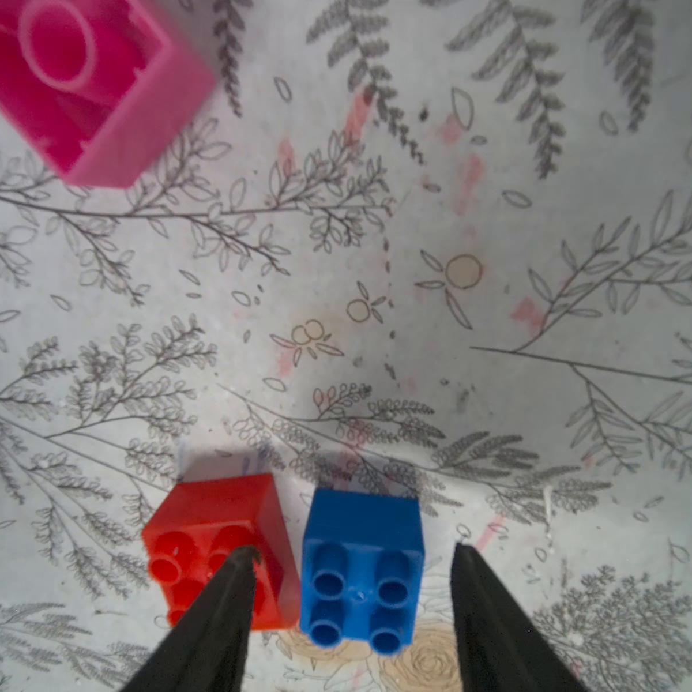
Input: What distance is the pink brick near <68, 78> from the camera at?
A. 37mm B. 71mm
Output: B
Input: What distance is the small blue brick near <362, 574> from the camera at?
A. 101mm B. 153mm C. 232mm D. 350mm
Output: A
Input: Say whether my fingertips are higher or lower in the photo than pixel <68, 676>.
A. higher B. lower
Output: A
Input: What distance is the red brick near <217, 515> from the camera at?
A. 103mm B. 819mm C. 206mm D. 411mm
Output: A
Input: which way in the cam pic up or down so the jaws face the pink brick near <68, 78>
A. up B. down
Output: A
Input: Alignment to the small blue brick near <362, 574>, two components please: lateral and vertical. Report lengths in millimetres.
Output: Right by 2mm, down by 7mm.
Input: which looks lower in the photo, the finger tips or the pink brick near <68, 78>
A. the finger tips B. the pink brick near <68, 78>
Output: A
